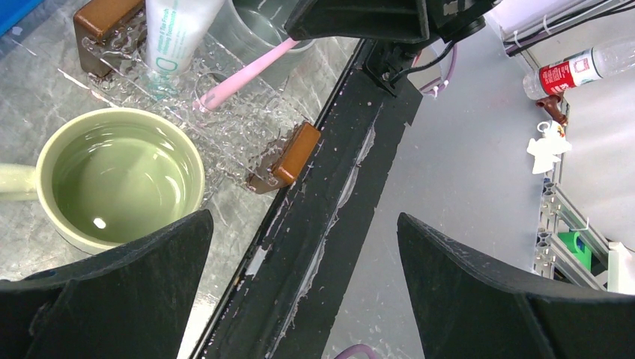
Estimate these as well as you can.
Which of the two, the surface at [174, 170] or the surface at [401, 119], is further from the camera? the surface at [401, 119]
In this picture, how far from the camera is the surface at [608, 193]? 1.240 meters
From this vantage point, how far off is the surface at [266, 177]? 0.279 meters
Which is the more distant of the surface at [535, 79] and the surface at [395, 328]? the surface at [535, 79]
